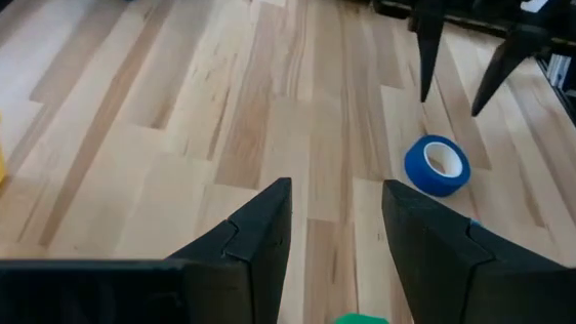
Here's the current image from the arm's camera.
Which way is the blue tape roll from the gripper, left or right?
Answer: right
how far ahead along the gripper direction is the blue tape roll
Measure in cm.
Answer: 19.3
